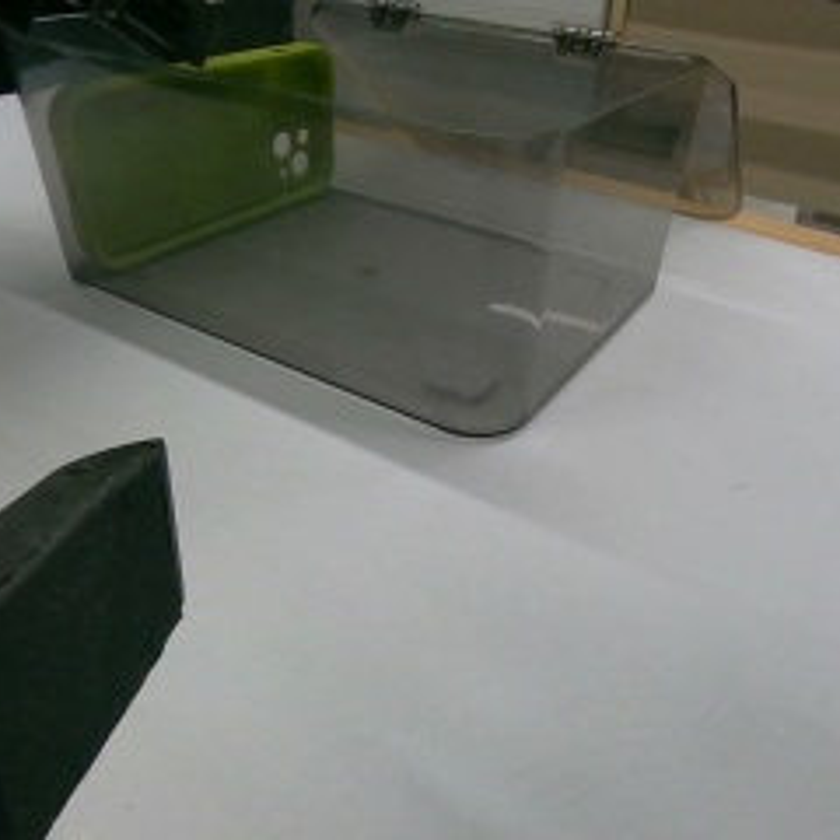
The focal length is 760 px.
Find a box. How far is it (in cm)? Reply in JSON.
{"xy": [383, 194], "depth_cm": 21.9}
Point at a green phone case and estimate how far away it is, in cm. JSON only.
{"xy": [190, 148], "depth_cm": 24.9}
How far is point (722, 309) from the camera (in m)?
0.337
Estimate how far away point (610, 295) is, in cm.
29.0
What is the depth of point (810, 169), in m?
1.358
